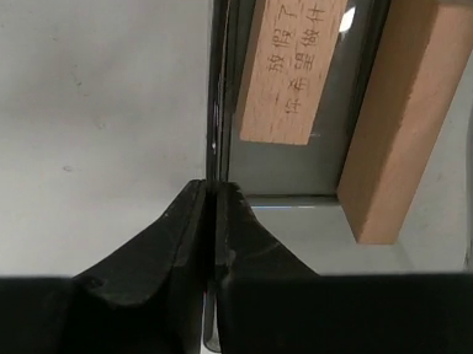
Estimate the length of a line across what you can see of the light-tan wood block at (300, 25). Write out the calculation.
Real size ≈ 2.4 cm
Edge pixels: (254, 17), (337, 32)
Apparent size = √((337 - 254)² + (32 - 17)²) = 84 px
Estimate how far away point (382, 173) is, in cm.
15.7
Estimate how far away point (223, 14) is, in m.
0.154
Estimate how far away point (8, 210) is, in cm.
19.3
